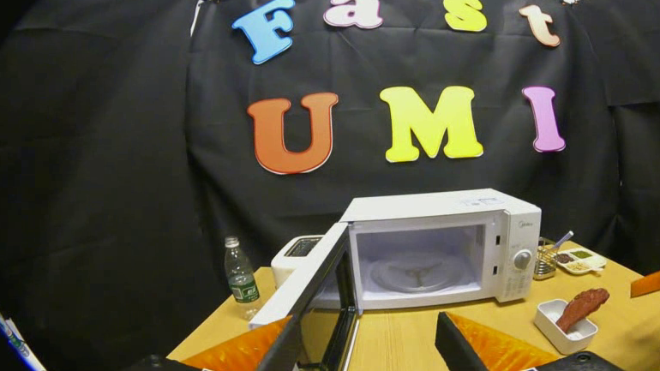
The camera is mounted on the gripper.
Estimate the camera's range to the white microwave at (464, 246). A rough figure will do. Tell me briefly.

Its depth is about 579 mm.

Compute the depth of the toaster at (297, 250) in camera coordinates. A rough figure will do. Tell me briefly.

The toaster at (297, 250) sits about 569 mm away.

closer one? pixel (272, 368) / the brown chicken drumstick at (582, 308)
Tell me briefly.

Pixel (272, 368), I think.

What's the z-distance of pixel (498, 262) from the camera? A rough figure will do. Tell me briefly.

Somewhere near 446 mm.

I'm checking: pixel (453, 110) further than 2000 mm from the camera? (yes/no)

no

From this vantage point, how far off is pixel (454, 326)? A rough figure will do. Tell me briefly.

I'd estimate 108 mm.

